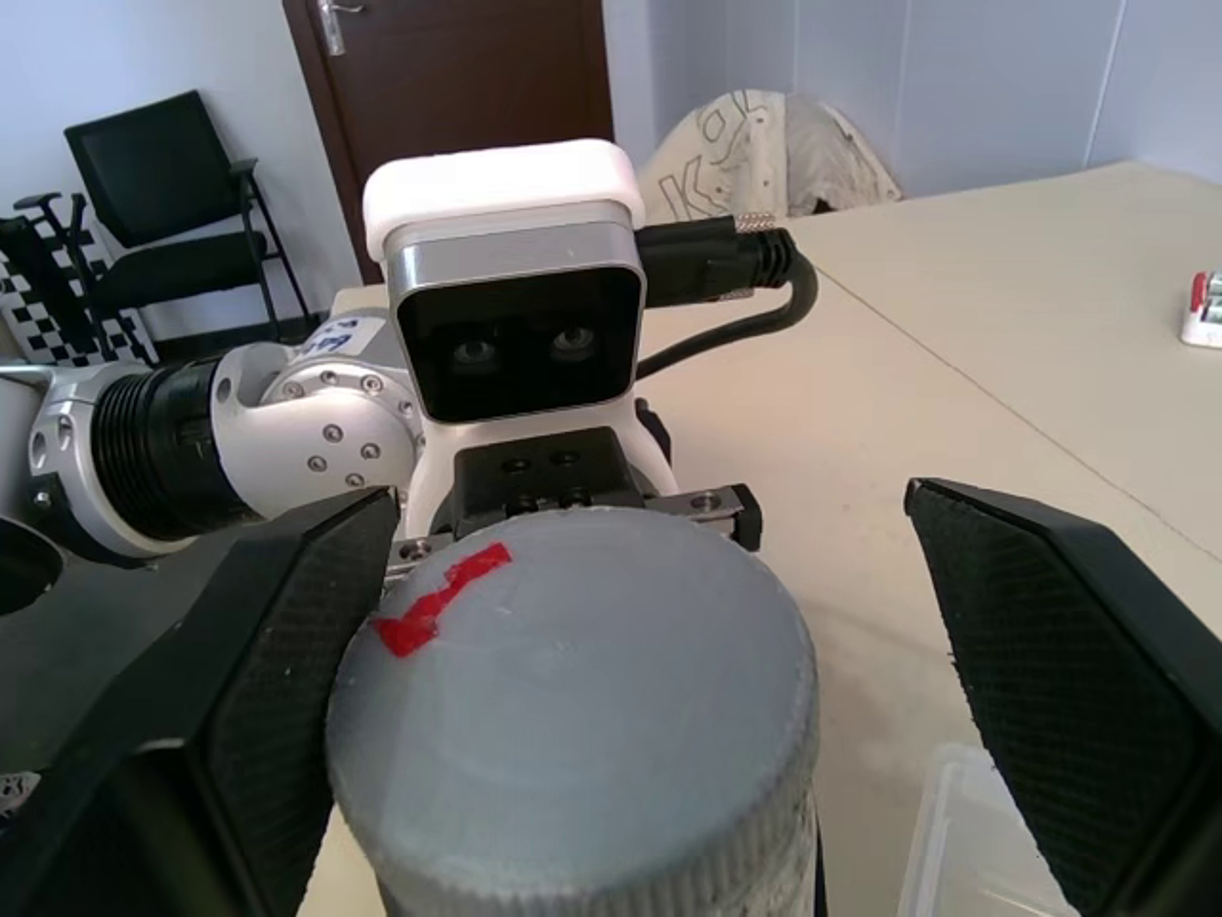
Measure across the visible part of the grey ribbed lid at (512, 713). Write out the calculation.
Physical size ≈ 4.7 cm
Endpoints: (331, 713), (816, 713)
Size in the image = 816 − 331 = 485 px
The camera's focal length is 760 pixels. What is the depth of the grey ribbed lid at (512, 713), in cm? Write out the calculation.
Depth = focal length × physical size / size in the image = 760 × 4.7 / 485 = 7.4 cm
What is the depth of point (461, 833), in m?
0.06
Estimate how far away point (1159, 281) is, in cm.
50.2
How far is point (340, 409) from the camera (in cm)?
22.0
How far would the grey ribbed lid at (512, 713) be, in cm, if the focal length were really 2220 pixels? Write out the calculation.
Depth = focal length × physical size / size in the image = 2220 × 4.7 / 485 = 21.5 cm
